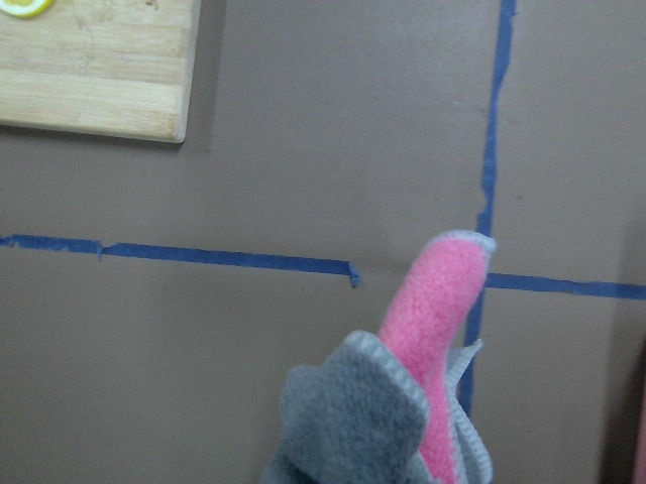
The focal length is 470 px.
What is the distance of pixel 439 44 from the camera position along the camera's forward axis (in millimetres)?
316

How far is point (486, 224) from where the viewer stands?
31.6cm

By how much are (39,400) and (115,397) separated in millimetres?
59

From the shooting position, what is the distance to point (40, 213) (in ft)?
1.115

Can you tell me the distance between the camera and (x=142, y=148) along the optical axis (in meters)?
0.333

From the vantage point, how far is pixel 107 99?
12.56 inches

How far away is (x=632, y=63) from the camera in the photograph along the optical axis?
12.09 inches

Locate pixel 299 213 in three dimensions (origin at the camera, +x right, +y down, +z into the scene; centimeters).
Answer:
(-1.7, -1.9, 32.6)

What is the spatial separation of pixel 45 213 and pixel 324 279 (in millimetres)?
209

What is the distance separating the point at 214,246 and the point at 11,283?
6.13 inches

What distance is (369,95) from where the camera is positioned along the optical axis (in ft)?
1.050

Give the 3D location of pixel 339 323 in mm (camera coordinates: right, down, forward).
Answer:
(11, 58, 326)

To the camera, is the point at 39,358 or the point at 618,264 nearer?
the point at 618,264

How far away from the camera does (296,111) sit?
32.4 cm

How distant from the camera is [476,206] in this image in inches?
12.46

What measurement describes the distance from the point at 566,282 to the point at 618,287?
34mm

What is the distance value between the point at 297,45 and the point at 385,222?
13.7cm

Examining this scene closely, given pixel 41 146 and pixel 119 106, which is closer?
pixel 119 106

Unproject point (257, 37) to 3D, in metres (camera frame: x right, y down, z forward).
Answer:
(-0.046, -0.141, 0.325)

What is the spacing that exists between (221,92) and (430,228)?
0.174 m
